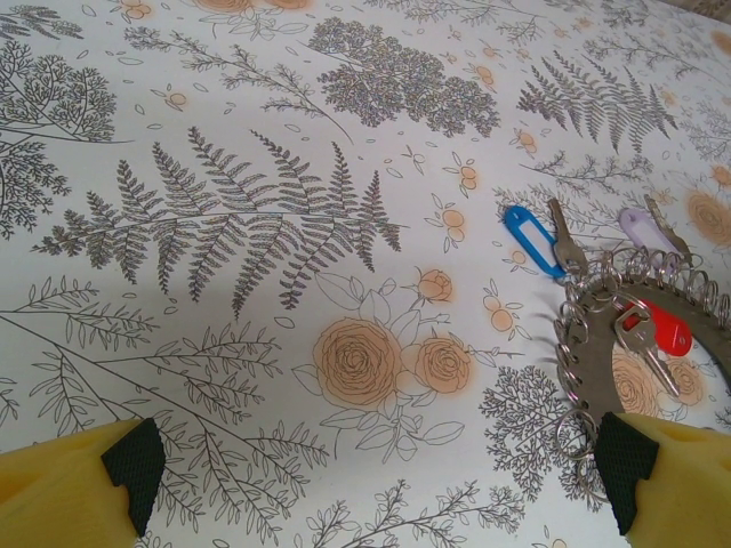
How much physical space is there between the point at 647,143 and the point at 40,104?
0.387 m

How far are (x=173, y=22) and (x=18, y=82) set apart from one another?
8.6 centimetres

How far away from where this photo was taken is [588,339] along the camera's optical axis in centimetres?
23.7

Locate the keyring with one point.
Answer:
(580, 354)

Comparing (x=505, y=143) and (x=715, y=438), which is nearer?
(x=715, y=438)

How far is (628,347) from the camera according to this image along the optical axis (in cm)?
24.4

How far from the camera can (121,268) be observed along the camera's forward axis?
0.598 ft

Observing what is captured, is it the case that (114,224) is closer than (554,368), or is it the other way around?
(114,224)

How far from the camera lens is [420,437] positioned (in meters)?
0.190

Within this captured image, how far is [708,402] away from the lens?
0.806 ft

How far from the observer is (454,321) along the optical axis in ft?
0.718

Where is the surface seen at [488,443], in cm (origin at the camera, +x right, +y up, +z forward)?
(5.3, -7.5, 19.7)

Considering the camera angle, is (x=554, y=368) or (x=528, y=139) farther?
(x=528, y=139)

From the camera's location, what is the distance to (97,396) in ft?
0.528

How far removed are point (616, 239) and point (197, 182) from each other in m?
0.248

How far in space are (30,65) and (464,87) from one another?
0.243 metres

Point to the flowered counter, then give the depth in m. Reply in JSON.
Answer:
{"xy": [229, 137], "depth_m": 0.225}

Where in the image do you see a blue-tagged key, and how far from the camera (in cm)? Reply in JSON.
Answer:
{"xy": [530, 235], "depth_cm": 25.7}

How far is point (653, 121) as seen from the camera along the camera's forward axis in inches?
13.83

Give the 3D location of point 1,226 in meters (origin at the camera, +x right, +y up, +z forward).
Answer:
(-0.146, 0.019, 0.175)
